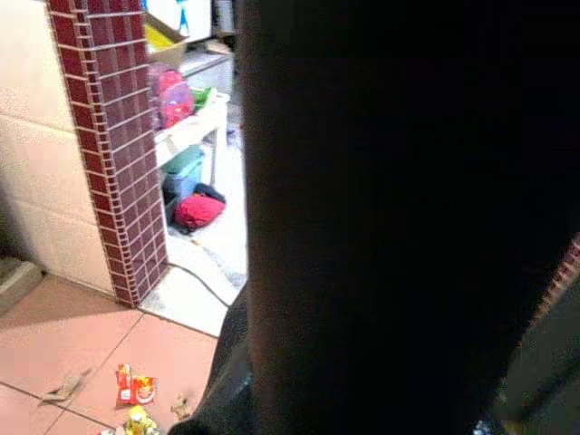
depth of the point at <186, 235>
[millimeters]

Approximately 1261 millimeters

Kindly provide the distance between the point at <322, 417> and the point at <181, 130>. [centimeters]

Approximately 107.3 centimeters

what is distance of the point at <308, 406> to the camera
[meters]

Approximately 0.071 meters

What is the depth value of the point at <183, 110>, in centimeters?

Approximately 105.7 centimeters

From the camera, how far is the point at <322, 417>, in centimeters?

Approximately 7.0 centimeters

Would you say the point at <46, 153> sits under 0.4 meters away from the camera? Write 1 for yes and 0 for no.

0

